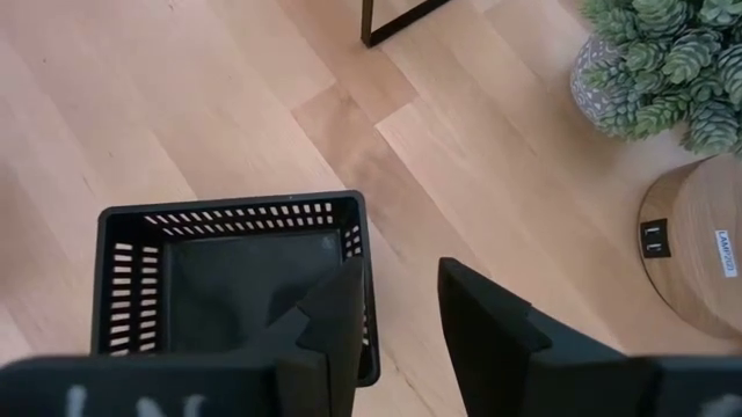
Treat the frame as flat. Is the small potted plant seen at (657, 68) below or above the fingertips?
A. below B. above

B

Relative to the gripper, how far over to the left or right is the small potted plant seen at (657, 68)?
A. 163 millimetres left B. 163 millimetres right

B

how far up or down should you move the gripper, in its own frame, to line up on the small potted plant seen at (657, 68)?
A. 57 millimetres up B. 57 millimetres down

A

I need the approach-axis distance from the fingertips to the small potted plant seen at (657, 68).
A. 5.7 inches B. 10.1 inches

A

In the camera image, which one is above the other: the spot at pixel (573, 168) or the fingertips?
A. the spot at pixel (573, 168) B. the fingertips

A

